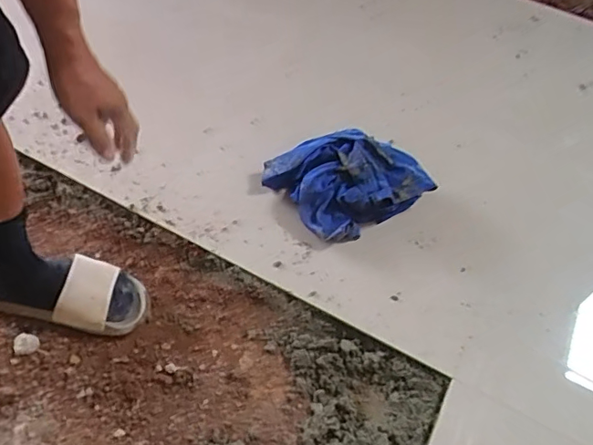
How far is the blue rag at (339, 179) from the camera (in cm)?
96.7
